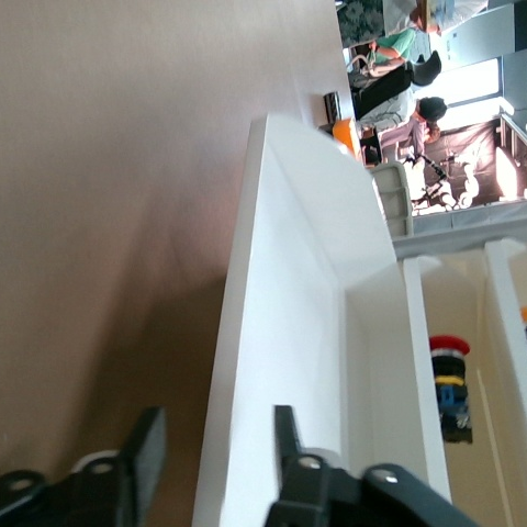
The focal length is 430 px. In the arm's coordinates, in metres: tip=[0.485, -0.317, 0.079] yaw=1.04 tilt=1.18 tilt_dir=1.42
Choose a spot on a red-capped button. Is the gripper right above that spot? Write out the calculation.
Red-capped button: pixel (449, 373)
Going straight down, the gripper lands at: (219, 429)
Offset right in the image: about 0.220 m
Offset up in the image: about 0.021 m
Image right, in the arm's axes = (cos(yaw), sin(yaw)) = (cos(1.04), sin(1.04)) = (0.506, 0.862)
Image up, in the arm's axes = (-sin(yaw), cos(yaw)) = (-0.862, 0.506)
Move = offset right * image right + offset up * image up = 0.220 * (0.506, 0.862) + 0.021 * (-0.862, 0.506) = (0.093, 0.200) m
New position = tip + move = (0.485, -0.317) + (0.093, 0.200) = (0.578, -0.117) m
Length of the move = sqrt(0.093^2 + 0.200^2) = 0.221 m
Lined up (within 0.02 m)? 0.221 >= 0.02, so no
